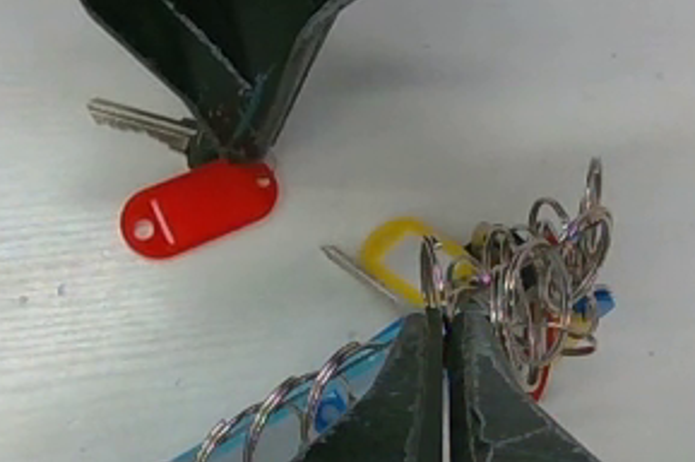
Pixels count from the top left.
How much length does the red tag near x=169, y=220 have? Use inches. -> 1.9 inches
For my lab report, what is the width of the red tag near x=169, y=220? Use inches. -> 0.8 inches
